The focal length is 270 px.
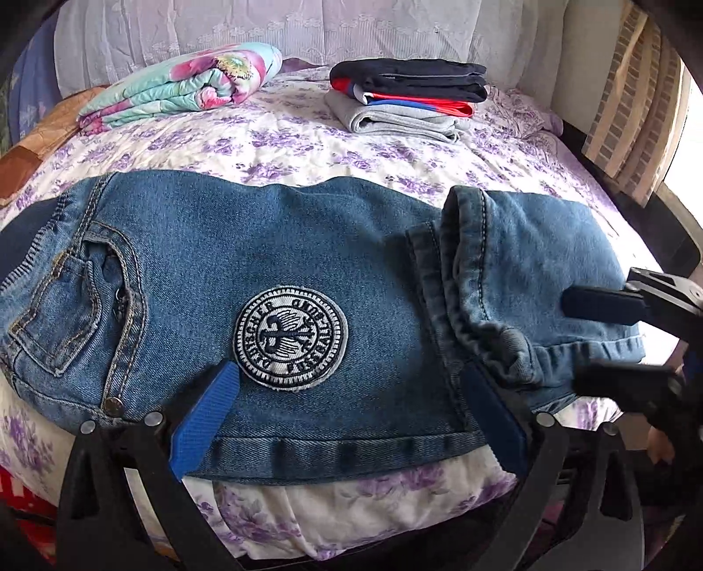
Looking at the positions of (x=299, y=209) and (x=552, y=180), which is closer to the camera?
(x=299, y=209)

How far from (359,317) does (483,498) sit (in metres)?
0.121

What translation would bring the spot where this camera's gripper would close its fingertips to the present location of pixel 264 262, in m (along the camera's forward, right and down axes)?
(0.002, -0.043, -0.048)

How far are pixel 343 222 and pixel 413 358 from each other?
8.6 centimetres

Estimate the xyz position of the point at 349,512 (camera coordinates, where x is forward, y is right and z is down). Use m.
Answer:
(0.090, 0.000, 0.100)

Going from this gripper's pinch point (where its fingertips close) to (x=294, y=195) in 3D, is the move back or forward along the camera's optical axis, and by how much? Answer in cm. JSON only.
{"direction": "forward", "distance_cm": 2.6}

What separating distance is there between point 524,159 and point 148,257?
67.3cm

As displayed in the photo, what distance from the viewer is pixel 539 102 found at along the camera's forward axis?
618 millimetres

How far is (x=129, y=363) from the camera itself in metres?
0.075

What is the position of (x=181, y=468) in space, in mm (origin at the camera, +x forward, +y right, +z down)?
(53, -48, 51)

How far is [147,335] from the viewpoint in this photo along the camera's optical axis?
0.271 feet

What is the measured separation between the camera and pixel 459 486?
99mm

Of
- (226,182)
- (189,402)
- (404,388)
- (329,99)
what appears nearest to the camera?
(189,402)

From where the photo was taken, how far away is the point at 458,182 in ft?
0.933

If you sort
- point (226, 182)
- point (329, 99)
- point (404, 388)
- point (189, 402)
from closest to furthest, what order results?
point (189, 402) → point (404, 388) → point (226, 182) → point (329, 99)

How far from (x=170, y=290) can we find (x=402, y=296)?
0.372 feet

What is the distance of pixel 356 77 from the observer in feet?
1.030

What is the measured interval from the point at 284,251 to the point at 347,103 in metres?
0.358

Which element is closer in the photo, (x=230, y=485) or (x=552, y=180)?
(x=230, y=485)

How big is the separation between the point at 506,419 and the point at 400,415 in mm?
47

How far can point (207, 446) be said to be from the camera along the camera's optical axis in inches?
2.80

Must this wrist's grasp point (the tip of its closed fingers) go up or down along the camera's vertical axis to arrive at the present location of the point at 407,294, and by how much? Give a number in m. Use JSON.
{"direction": "up", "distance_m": 0.031}

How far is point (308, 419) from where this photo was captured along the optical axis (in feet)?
0.315

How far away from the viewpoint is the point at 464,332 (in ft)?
0.390

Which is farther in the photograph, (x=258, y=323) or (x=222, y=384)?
(x=258, y=323)

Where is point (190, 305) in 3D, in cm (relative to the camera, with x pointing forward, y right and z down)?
(10.4, -7.0, 0.7)

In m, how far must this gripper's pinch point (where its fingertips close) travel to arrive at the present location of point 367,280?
0.042
